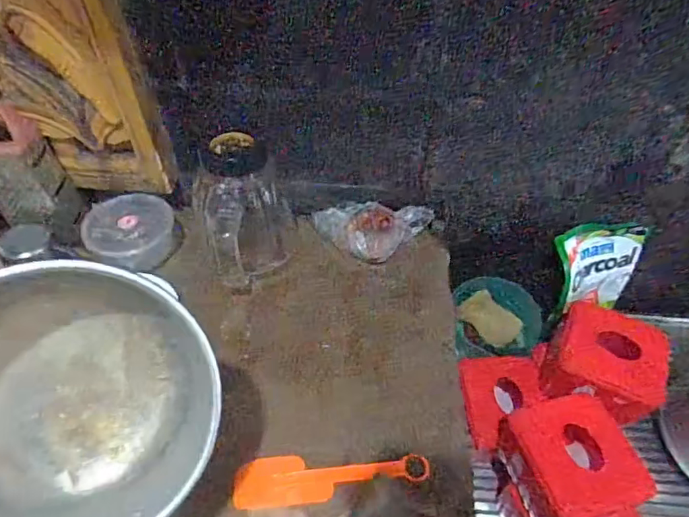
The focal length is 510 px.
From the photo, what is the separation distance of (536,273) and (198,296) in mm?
522

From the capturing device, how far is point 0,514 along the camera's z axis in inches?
14.01

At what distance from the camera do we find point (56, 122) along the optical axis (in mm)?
629

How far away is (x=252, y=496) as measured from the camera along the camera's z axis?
502 millimetres

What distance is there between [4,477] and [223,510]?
20.7cm

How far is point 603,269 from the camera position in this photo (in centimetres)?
78.8

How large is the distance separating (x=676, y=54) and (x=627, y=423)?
52.2cm

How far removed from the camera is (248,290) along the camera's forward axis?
25.56 inches

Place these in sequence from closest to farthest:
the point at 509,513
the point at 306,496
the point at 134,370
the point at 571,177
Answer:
the point at 134,370 < the point at 306,496 < the point at 509,513 < the point at 571,177

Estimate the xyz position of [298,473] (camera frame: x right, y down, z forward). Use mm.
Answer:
(-46, 216, 507)

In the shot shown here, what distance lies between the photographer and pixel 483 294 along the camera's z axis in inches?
34.53

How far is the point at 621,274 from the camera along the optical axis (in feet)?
2.591

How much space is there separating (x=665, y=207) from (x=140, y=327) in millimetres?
685

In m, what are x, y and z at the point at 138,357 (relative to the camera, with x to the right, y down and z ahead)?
(-0.163, 0.078, 0.398)

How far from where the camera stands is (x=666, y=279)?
73.9 centimetres

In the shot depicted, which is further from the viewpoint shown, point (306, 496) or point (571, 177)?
point (571, 177)

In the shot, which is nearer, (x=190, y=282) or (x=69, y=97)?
(x=69, y=97)

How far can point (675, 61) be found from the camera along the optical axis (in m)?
0.606

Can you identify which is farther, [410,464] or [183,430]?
[410,464]

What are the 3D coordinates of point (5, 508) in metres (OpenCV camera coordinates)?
(-0.241, 0.178, 0.357)

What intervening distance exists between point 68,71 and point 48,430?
0.405m

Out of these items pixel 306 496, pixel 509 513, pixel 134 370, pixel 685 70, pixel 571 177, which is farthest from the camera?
pixel 571 177
